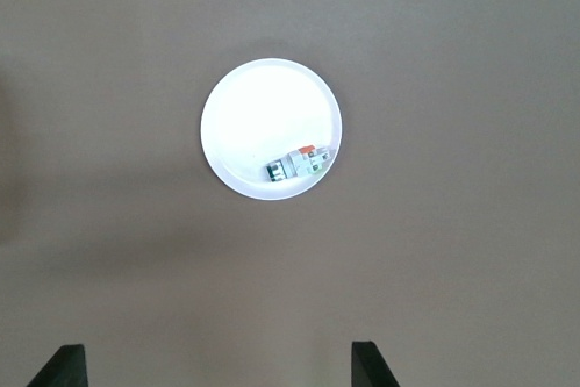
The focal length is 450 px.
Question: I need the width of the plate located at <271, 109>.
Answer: I'd put it at 0.184 meters.

